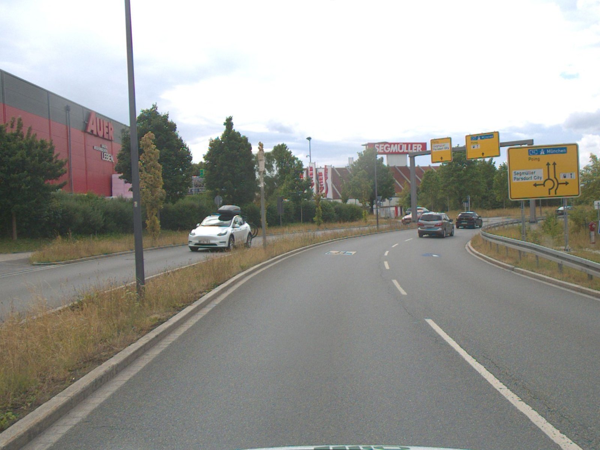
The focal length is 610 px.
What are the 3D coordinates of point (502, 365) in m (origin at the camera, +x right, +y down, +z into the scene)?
(2.19, 1.44, 6.45)

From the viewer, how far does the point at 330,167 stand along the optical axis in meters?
78.3

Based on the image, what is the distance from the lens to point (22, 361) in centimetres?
538

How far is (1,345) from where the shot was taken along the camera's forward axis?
705 cm

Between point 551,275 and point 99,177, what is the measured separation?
175ft

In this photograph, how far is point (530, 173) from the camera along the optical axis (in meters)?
23.4

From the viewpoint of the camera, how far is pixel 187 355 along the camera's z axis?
22.2 ft

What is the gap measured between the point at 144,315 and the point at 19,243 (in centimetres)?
2544

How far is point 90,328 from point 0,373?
8.29 feet

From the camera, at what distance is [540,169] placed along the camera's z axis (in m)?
22.7

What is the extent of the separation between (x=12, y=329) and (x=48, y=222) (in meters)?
30.9

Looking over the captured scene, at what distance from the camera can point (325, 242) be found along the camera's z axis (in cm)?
3231

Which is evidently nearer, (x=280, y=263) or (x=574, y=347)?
(x=574, y=347)

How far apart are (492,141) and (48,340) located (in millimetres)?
49643

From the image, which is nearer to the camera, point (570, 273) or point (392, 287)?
point (392, 287)

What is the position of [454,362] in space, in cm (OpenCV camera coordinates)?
(169, 143, 656)

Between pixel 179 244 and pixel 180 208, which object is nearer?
pixel 179 244

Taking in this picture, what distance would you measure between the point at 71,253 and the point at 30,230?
1473 centimetres

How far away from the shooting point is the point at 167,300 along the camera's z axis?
413 inches

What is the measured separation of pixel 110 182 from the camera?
64183mm

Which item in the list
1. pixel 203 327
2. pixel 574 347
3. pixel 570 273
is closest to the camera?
pixel 574 347

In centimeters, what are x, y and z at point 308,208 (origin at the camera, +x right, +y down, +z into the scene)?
(93, -181, 6955)

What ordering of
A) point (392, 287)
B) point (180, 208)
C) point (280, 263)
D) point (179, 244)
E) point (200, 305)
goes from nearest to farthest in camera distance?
point (200, 305), point (392, 287), point (280, 263), point (179, 244), point (180, 208)
